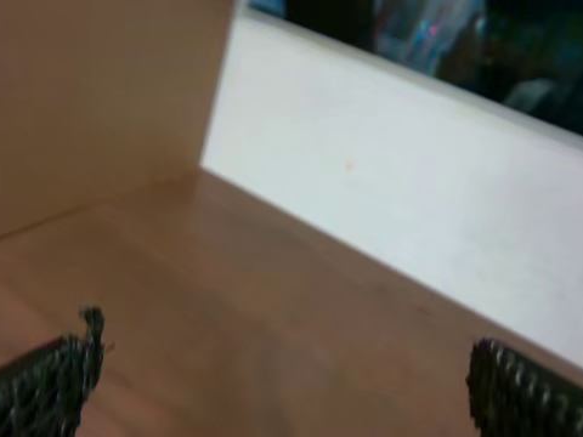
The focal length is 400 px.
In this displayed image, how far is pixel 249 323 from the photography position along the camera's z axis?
592 millimetres

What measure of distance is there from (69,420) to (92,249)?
1.960ft

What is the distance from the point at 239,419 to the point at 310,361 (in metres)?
0.142

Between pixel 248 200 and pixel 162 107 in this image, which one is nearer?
pixel 162 107

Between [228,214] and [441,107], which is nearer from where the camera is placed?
[441,107]

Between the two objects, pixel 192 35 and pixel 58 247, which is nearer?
pixel 58 247

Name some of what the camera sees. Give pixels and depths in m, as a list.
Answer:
- pale board (439, 182): 0.764 m

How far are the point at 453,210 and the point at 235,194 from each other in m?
0.474

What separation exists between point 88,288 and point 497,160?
2.319 feet

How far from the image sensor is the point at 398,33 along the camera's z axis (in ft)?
2.438

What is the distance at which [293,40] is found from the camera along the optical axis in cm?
78.7

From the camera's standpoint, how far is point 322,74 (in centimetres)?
78.7

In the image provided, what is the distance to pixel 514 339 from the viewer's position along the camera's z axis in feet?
2.519

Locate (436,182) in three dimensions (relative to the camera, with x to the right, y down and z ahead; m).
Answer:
(0.279, -0.069, 0.765)

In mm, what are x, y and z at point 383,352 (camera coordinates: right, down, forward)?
(145, 213, 627)

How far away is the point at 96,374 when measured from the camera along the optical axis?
10.2 centimetres

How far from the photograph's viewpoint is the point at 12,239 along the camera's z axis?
1.911 ft

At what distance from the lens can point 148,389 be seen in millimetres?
454
